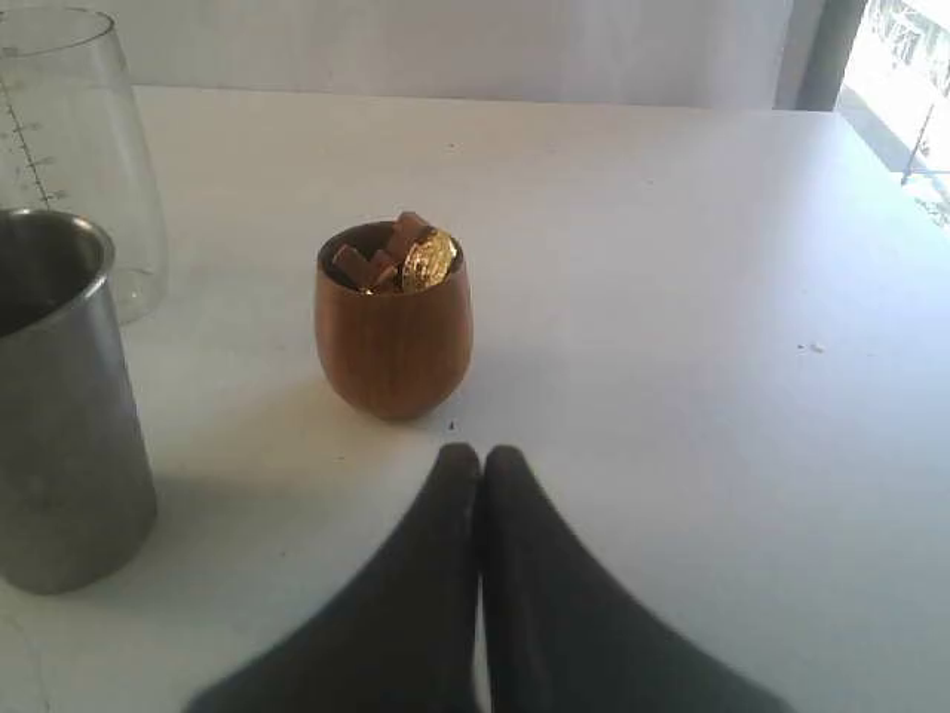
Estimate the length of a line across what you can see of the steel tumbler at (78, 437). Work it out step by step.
True span ≈ 14.2 cm
Edges: (78, 217), (78, 588)
Span in pixels = 588 − 217 = 371 px
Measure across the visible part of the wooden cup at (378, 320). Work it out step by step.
True span ≈ 7.0 cm
Edges: (315, 320), (471, 320)
Span in pixels = 471 − 315 = 156 px
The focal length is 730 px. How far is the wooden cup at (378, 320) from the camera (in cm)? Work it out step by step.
Distance = focal length × true span / span in pixels = 730 × 7.0 / 156 = 32.8 cm
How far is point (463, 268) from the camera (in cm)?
32.2
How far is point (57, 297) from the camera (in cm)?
28.3
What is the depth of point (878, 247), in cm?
49.1
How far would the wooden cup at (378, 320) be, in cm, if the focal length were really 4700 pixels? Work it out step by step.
Distance = focal length × true span / span in pixels = 4700 × 7.0 / 156 = 210.9 cm
